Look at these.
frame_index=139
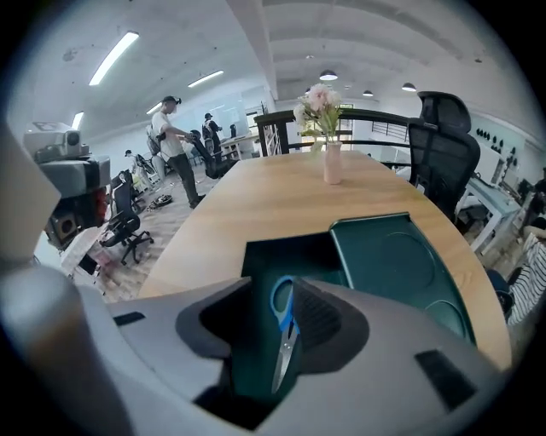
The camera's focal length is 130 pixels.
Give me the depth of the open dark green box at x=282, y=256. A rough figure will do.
I'd estimate 19 centimetres.
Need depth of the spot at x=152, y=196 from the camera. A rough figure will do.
Estimated at 313 centimetres.
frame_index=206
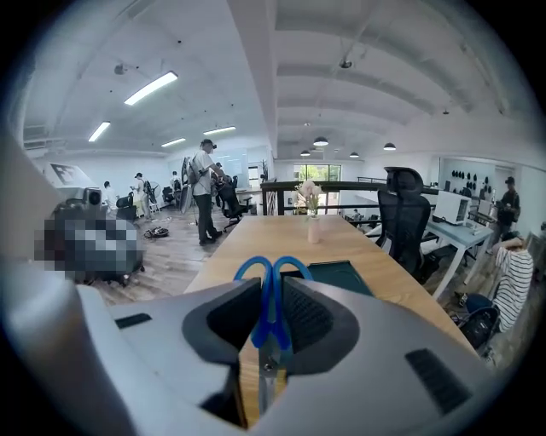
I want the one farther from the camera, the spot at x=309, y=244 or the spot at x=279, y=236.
The spot at x=279, y=236 is more distant.
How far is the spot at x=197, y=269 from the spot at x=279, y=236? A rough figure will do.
Looks like 144 centimetres.
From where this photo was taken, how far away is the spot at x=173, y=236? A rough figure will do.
About 245 centimetres from the camera.
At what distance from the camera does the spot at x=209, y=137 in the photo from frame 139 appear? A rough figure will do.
Its depth is about 338 centimetres.
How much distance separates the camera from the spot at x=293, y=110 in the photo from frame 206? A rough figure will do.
381 centimetres, roughly.
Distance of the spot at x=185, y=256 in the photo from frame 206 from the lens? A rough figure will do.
The camera is 178 centimetres from the spot at x=185, y=256 in the photo from frame 206.
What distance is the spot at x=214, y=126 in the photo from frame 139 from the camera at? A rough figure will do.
It's about 333 centimetres away.
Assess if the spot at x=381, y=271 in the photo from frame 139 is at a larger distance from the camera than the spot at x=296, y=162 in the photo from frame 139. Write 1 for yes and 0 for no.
0
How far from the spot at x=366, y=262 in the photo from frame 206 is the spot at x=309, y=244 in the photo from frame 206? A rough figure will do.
Roughly 27 centimetres in a straight line.
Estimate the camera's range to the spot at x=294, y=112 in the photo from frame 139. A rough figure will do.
It's 34 centimetres away.
